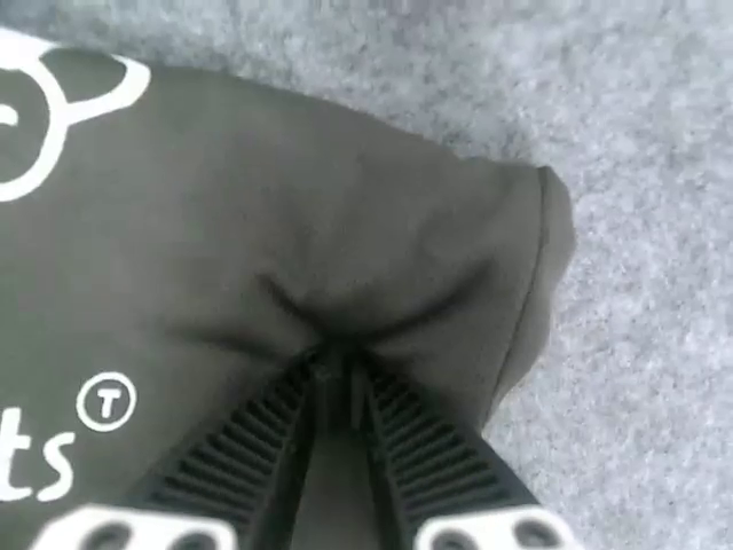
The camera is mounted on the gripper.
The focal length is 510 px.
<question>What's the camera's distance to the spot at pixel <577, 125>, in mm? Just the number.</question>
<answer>146</answer>
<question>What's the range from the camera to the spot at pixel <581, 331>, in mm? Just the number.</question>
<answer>148</answer>
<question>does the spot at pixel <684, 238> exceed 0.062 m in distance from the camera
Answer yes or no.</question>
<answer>yes</answer>
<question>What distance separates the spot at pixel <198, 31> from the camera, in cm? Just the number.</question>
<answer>13.3</answer>
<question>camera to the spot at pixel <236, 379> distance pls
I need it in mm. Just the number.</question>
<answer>126</answer>
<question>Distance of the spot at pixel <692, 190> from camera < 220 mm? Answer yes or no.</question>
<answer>yes</answer>
